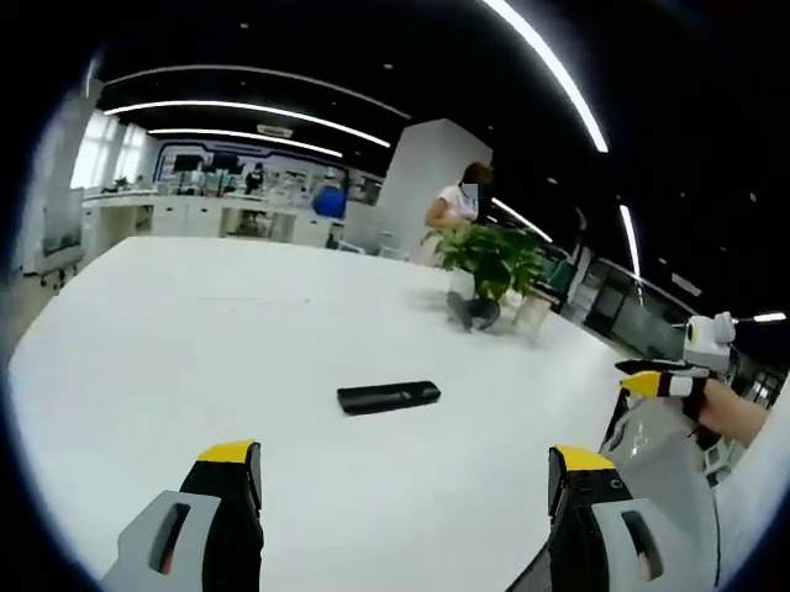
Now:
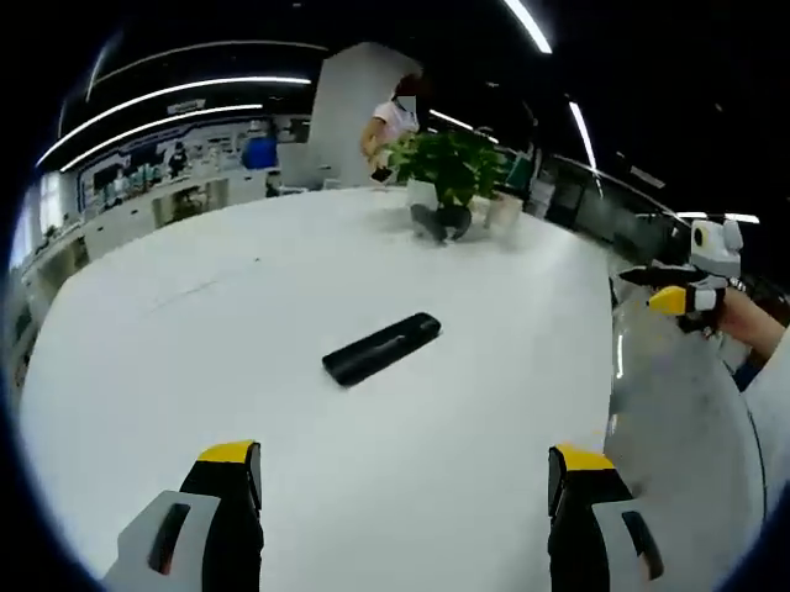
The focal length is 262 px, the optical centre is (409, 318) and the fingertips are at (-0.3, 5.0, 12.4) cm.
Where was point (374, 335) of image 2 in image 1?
[383, 386]
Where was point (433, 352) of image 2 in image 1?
[429, 412]
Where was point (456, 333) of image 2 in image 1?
[453, 403]
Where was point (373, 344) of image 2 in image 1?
[380, 392]
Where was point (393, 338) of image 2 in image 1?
[398, 392]
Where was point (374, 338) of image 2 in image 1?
[383, 388]
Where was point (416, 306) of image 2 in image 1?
[426, 374]
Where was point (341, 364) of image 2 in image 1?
[350, 399]
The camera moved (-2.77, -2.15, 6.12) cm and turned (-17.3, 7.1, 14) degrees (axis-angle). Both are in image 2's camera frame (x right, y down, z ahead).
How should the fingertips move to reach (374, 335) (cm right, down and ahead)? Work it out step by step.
In image 1: (383, 386)
Lens distortion: too large to triangulate
Depth ≈ 29.5 cm
Right of the camera = (x - centre x) × depth / focal length = (374 - 409) × 29.5 / 262 = -3.9 cm
Down from the camera = (y - centre y) × depth / focal length = (335 - 318) × 29.5 / 262 = 1.9 cm
From the fingertips = (right, down, depth) - fingertips = (-3.9, 1.9, 29.5) - (-0.3, 5.0, 12.4) = (-3.6, -3.1, 17.1) cm
Would closing now pinch that exact spot? no
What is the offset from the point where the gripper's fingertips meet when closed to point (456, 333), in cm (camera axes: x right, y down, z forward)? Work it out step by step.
In image 1: (453, 403)
Lens distortion: too large to triangulate
Depth ≈ 34.3 cm
Right of the camera = (x - centre x) × depth / focal length = (456 - 409) × 34.3 / 262 = 6.2 cm
Down from the camera = (y - centre y) × depth / focal length = (333 - 318) × 34.3 / 262 = 2.0 cm
From the fingertips = (right, down, depth) - fingertips = (6.2, 2.0, 34.3) - (-0.3, 5.0, 12.4) = (6.5, -3.0, 21.9) cm
Would closing now pinch that exact spot? no
